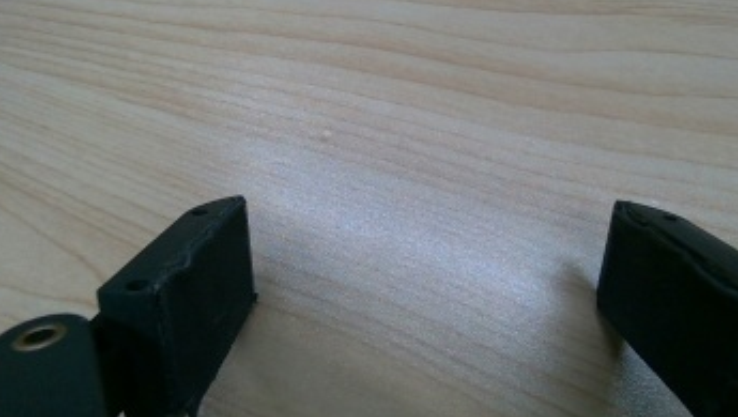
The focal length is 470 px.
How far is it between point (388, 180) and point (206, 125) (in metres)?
0.052

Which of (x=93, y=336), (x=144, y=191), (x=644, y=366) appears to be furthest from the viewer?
(x=144, y=191)

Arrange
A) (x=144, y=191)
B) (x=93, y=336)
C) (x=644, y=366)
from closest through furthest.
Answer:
1. (x=93, y=336)
2. (x=644, y=366)
3. (x=144, y=191)

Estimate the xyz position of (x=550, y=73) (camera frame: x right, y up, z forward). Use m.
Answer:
(0.052, 0.038, 0.131)

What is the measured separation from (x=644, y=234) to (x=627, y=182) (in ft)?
0.146

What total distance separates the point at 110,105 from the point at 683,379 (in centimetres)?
14.5

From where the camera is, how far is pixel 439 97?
5.04 inches

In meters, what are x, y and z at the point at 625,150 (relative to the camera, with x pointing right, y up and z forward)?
(0.067, 0.015, 0.118)

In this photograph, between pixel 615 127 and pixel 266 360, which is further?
pixel 615 127

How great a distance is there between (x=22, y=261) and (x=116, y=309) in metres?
0.066

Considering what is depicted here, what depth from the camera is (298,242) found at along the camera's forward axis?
10.9 centimetres

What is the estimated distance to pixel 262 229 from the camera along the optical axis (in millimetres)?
111

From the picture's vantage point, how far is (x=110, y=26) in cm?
14.5

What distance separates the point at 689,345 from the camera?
2.65 inches

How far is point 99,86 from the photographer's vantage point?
5.26 inches

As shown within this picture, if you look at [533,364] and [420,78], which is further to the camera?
[420,78]

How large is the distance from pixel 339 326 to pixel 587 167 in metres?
0.073

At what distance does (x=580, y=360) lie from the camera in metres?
0.095

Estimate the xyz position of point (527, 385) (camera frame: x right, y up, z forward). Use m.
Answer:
(0.032, -0.036, 0.093)

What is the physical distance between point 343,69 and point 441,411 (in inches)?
3.67

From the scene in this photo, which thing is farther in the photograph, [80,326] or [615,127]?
[615,127]

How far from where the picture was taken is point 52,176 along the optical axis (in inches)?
4.72

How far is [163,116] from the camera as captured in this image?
0.128m
